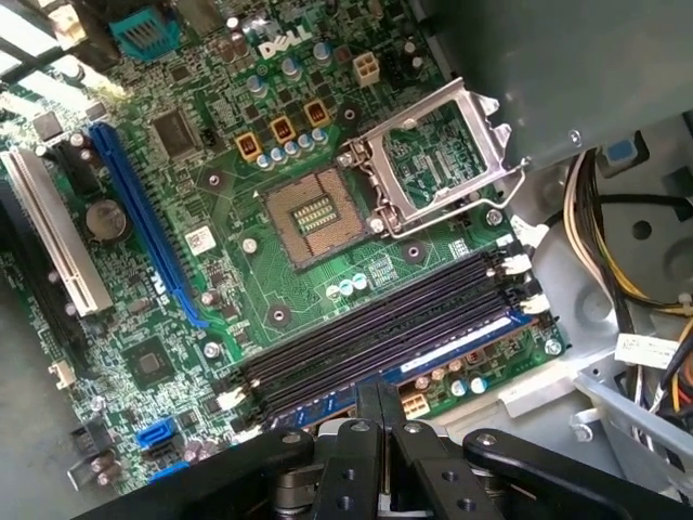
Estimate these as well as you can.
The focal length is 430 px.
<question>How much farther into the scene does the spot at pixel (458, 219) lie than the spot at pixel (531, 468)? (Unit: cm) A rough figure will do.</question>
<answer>11</answer>
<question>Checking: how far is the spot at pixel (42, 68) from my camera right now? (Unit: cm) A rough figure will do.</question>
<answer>21</answer>
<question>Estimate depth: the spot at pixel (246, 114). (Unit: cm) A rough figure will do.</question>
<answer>21</answer>
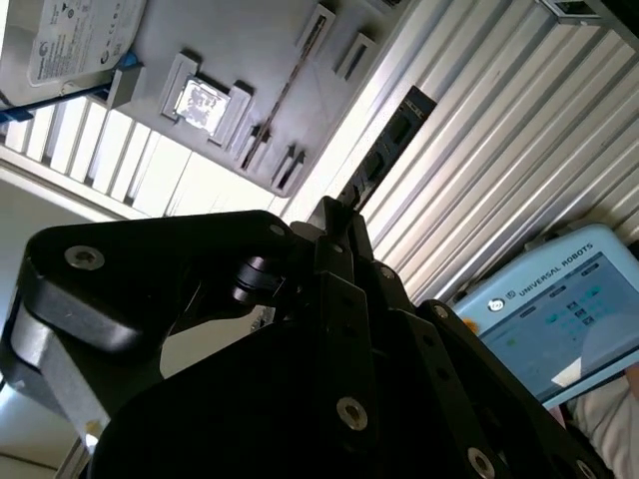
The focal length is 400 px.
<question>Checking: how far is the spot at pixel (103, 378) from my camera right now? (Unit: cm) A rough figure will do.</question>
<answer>7</answer>
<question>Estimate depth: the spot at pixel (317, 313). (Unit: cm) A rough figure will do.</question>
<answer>8</answer>
